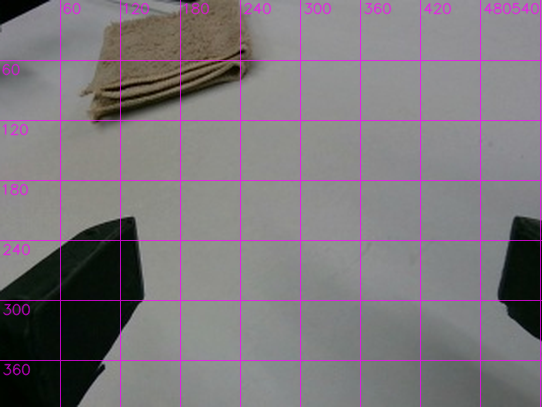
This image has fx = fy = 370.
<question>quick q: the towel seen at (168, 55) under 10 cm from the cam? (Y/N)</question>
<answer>N</answer>
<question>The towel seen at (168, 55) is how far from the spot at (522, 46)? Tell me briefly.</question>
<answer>Around 24.4 cm, point to point.</answer>
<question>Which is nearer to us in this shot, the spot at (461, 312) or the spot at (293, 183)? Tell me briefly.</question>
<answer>Going with the spot at (461, 312).</answer>
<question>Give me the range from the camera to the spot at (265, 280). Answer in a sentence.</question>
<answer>The depth is 15.9 cm.</answer>
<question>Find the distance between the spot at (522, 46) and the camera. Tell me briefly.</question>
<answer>21.5 cm from the camera.</answer>
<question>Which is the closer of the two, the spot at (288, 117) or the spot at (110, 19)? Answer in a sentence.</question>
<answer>The spot at (288, 117) is closest.</answer>
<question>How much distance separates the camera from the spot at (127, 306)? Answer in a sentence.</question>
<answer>The camera is 8.5 cm from the spot at (127, 306).</answer>
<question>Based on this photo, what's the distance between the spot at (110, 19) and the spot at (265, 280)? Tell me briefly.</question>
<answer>Approximately 40.7 cm.</answer>
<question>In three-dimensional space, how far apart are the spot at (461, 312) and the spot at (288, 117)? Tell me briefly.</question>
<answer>Just about 14.6 cm.</answer>
